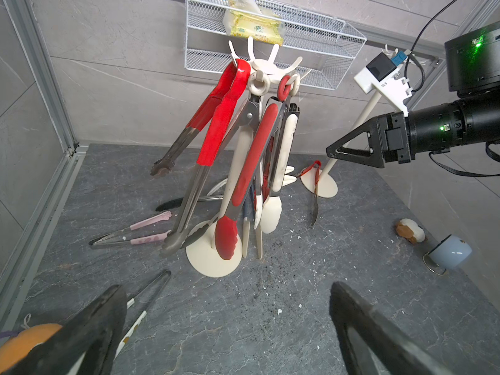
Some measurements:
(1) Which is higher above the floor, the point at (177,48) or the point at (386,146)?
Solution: the point at (386,146)
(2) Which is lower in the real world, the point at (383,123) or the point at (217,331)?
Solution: the point at (217,331)
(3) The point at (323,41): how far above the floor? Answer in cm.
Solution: 37.7 cm
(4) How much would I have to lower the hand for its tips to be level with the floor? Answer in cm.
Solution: 37.0 cm
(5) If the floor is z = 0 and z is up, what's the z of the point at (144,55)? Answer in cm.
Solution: 25.7 cm
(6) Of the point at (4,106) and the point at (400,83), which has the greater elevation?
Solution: the point at (400,83)
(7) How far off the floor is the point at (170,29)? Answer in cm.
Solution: 32.3 cm
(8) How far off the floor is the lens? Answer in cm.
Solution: 47.1 cm
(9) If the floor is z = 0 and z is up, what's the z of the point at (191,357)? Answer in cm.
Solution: 0.0 cm
